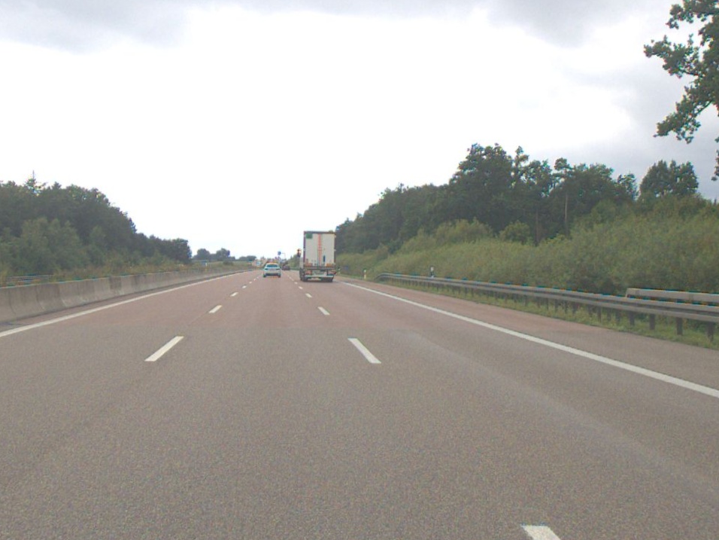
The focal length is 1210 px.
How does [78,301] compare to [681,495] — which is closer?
[681,495]

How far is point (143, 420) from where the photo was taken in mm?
11874

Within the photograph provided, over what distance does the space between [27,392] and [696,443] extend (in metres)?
7.62

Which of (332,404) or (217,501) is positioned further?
(332,404)

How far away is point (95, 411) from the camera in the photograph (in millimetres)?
12485

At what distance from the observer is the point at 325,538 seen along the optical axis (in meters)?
6.90

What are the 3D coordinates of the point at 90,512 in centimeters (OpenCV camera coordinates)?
(-166, 143, 746)

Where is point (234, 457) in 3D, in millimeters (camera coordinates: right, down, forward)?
(-998, 1425, 9678)

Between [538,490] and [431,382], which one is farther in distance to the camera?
[431,382]

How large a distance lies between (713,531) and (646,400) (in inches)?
277

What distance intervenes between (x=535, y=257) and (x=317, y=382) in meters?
46.0

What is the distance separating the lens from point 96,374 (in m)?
16.4

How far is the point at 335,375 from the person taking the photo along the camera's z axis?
16662 mm

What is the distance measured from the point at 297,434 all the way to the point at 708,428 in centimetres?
390

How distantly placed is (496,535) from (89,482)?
3069 mm

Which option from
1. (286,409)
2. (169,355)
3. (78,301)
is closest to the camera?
(286,409)

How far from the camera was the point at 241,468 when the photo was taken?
923 centimetres

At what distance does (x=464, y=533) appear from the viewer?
702 centimetres

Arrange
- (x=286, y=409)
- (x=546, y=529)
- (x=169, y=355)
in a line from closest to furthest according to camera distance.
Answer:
(x=546, y=529) → (x=286, y=409) → (x=169, y=355)

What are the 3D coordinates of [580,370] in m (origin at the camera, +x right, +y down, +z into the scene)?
(3.23, 1.40, 17.96)

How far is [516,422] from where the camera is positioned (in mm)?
11925

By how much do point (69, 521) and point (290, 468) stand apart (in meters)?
2.33

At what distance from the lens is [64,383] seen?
1503 cm
